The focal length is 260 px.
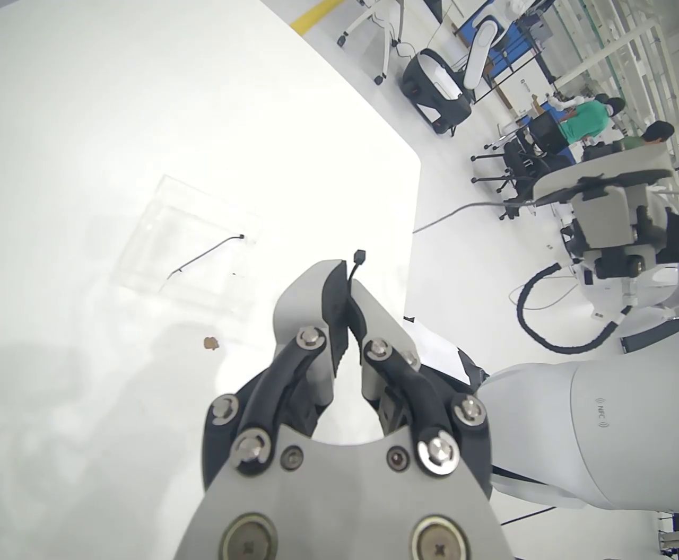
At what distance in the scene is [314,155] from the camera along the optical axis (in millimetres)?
395

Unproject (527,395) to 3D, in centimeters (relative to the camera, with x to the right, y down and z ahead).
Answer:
(30.5, 19.5, 41.2)

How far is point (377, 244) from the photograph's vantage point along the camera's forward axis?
1.397ft

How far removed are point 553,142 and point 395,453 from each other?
374.0 centimetres

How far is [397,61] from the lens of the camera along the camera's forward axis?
93.06 inches

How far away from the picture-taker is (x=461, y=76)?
2155 mm

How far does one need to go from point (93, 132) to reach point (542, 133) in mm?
3778

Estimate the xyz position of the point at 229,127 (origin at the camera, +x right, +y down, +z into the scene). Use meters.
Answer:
(-0.147, -0.194, 0.314)

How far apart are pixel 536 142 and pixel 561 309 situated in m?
1.993

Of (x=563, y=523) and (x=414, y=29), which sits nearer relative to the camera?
(x=563, y=523)

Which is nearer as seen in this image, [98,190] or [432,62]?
[98,190]

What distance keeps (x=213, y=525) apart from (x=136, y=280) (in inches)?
9.12

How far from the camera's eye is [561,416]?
0.351m

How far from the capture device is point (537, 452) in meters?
0.359

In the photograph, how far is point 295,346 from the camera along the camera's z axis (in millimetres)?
85

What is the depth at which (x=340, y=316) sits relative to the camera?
11.1 centimetres

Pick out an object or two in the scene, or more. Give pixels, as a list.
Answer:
- clear plastic sheet (158, 222)
- thin dark strand (203, 254)

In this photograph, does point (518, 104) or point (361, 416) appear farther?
point (518, 104)
